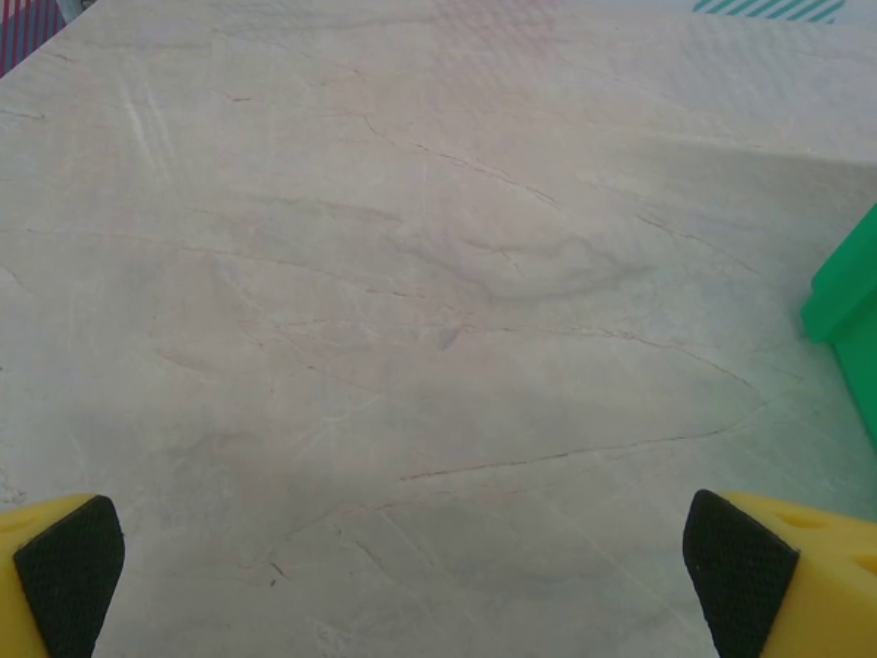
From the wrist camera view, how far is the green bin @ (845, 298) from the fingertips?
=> roughly 17.3 cm
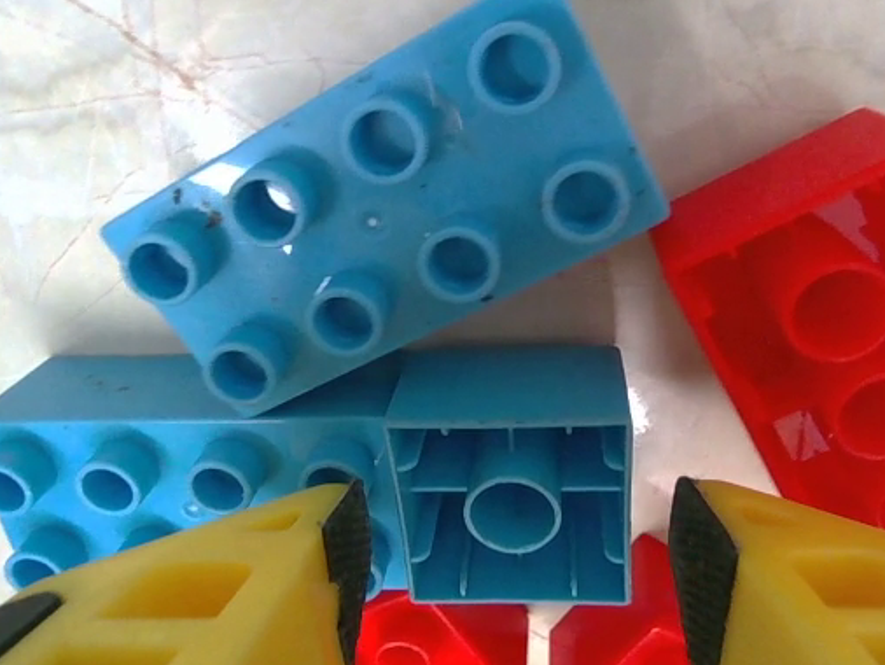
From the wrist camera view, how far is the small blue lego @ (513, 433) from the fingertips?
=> roughly 1.1 cm
